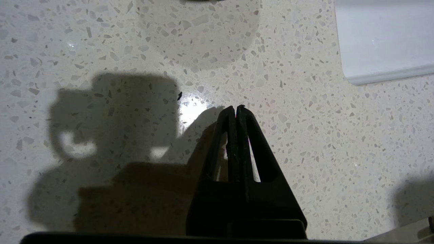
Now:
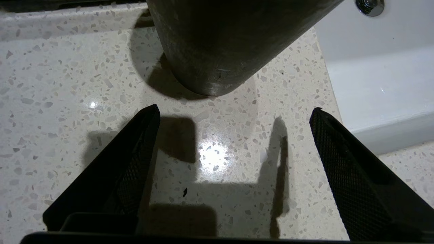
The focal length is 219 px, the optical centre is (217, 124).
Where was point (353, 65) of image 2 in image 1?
[350, 11]
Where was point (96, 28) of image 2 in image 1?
out of view
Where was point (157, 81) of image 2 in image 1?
out of view
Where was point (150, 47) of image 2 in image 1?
out of view
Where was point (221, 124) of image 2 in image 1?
[220, 30]
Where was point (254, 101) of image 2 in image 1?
[256, 12]
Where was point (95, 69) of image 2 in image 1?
out of view
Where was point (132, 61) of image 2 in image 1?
out of view
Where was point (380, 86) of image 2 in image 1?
[372, 36]
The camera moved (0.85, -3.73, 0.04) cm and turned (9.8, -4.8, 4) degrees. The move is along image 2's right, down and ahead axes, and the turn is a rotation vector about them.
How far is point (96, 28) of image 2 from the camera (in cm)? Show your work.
Match in image 1: out of view, so can't triangulate
Estimated depth ≈ 15.0 cm
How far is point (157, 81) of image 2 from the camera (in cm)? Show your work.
Match in image 1: out of view, so can't triangulate
Estimated depth ≈ 15.1 cm
